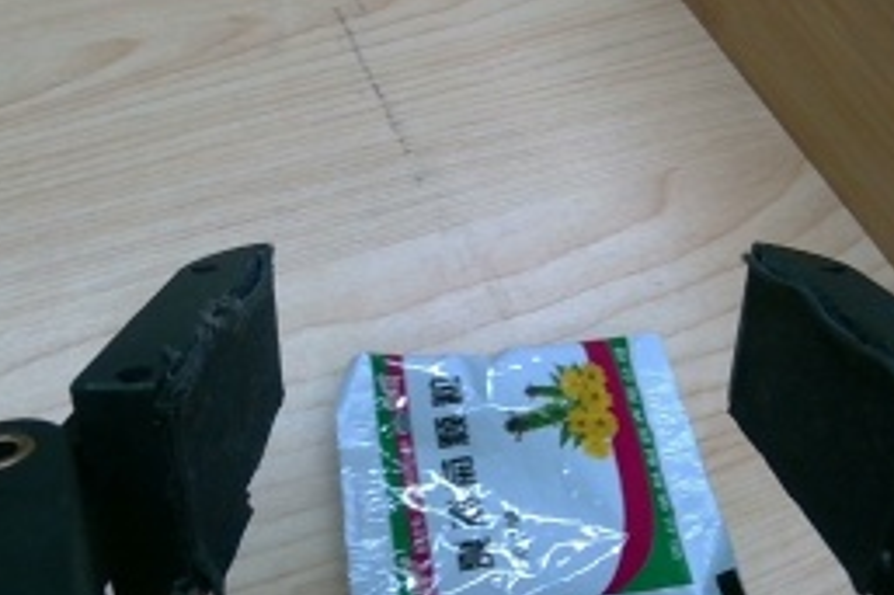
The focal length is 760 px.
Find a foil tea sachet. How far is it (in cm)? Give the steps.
Pixel: (530, 502)
Endpoints: (346, 529), (702, 462)
Apparent size = √((702 - 346)² + (529 - 462)²) = 362 px
Physical size ≈ 8.0 cm
Distance from the camera = focal length × physical size / apparent size = 760 × 8.0 / 362 = 16.8 cm
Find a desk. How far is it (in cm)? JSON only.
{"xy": [71, 109], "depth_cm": 20.8}
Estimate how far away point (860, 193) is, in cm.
21.2
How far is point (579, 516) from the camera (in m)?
0.158
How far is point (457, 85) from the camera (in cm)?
22.8
